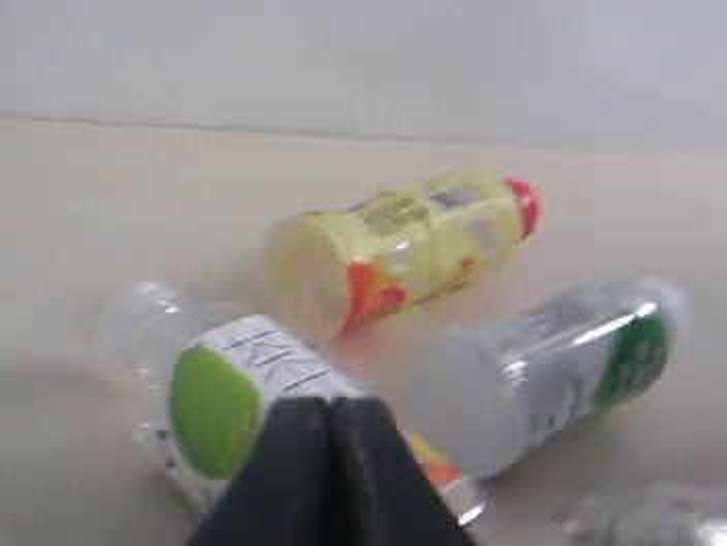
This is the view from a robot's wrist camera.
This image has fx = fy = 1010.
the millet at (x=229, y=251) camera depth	No millet in view.
the white-green-orange bottle at (x=211, y=400) depth (from camera)	37.3 centimeters.
dist the spot at pixel (x=3, y=7) to the spot at pixel (x=44, y=445)	31.7 centimeters.
